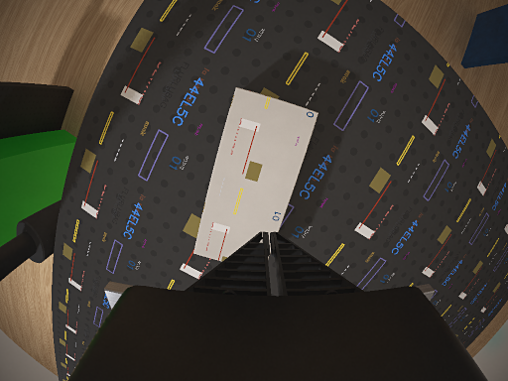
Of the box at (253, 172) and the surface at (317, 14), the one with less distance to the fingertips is the box.
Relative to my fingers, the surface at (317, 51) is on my right.
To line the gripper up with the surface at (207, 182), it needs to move 7 centimetres to the left.
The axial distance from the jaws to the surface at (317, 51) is 16 centimetres.
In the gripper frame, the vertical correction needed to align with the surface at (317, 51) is 16 centimetres up.
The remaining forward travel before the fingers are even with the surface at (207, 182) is 16 centimetres.
